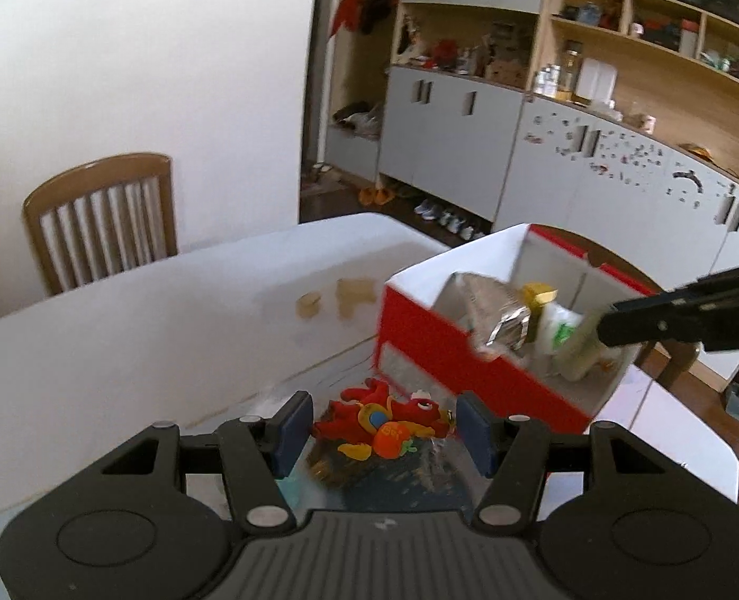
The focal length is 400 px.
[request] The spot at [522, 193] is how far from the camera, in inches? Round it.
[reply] 79in.
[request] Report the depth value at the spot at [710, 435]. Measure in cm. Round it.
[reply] 35cm.
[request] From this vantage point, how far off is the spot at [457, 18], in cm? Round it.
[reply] 215cm.
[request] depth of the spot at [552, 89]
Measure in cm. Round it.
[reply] 177cm.
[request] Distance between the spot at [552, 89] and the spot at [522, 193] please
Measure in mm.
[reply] 630mm.
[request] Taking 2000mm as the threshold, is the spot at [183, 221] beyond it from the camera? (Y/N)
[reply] N.
